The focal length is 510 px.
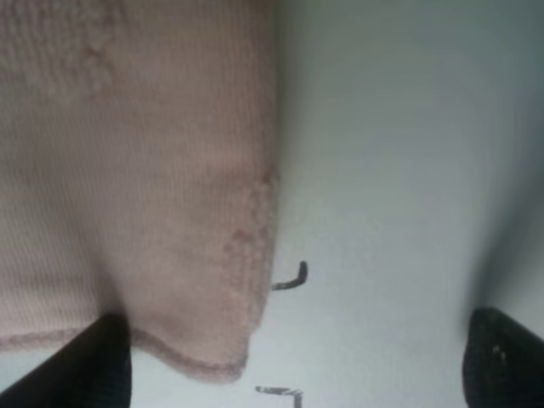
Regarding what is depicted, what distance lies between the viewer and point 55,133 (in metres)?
0.100

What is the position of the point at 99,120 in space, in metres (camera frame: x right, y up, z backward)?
(-0.034, 0.017, -0.099)

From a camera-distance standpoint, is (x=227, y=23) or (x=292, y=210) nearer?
(x=227, y=23)

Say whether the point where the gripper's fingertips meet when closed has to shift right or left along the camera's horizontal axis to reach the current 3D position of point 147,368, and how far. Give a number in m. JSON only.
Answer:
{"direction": "left", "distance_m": 0.037}

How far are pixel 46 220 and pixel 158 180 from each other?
2.5cm

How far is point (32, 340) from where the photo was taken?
0.400ft

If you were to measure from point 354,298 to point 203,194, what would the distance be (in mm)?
47

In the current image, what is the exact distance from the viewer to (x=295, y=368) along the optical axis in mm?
136

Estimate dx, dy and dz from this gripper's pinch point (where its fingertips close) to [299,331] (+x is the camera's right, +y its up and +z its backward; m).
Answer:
(0.002, -0.001, -0.006)

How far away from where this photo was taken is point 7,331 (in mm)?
119

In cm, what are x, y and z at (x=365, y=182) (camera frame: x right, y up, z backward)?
(1.9, 0.5, -11.2)

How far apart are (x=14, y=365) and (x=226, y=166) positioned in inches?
3.24

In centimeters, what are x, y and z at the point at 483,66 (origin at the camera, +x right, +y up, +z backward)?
(4.0, 2.7, -10.1)

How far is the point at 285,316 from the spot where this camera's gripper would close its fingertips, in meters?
0.005

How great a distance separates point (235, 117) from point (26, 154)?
0.041 m

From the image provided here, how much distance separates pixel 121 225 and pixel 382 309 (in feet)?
0.214

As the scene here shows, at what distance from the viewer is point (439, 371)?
0.449 feet

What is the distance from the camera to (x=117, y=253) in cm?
11.3

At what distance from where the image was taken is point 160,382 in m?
0.137

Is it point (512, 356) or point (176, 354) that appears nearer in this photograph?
point (512, 356)

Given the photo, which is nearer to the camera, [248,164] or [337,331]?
[248,164]

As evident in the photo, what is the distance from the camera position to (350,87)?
10.2 cm

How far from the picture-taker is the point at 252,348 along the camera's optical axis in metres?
0.132

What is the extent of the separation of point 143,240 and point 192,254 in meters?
0.011
